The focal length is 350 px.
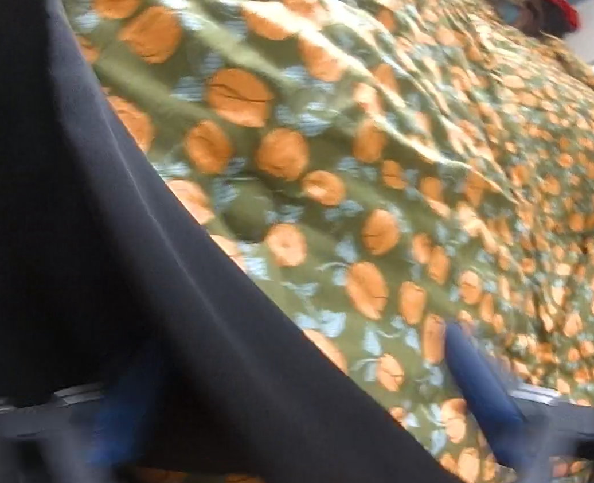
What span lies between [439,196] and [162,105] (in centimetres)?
28.7

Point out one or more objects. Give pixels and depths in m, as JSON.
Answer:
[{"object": "pants", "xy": [24, 188], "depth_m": 0.101}]

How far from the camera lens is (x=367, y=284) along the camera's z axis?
10.24 inches

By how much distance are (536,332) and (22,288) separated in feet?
2.142

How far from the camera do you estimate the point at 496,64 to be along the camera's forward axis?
73.5 cm

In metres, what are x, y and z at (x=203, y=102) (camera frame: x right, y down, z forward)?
(-0.056, -0.082, 0.193)

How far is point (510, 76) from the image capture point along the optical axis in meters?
0.752

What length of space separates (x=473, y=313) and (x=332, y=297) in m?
0.221

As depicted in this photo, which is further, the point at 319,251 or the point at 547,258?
the point at 547,258

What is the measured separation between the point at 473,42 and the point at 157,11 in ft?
2.455

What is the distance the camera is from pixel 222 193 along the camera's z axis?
19.8 centimetres

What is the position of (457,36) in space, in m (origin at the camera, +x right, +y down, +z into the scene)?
(0.340, -0.429, 0.592)

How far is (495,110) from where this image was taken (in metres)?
0.605

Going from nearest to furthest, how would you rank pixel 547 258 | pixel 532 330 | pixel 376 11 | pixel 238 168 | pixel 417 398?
pixel 238 168 < pixel 417 398 < pixel 376 11 < pixel 532 330 < pixel 547 258

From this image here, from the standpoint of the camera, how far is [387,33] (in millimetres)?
380

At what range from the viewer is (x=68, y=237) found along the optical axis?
0.354ft

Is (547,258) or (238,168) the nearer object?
(238,168)

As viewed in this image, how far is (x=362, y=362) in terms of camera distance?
0.745 feet
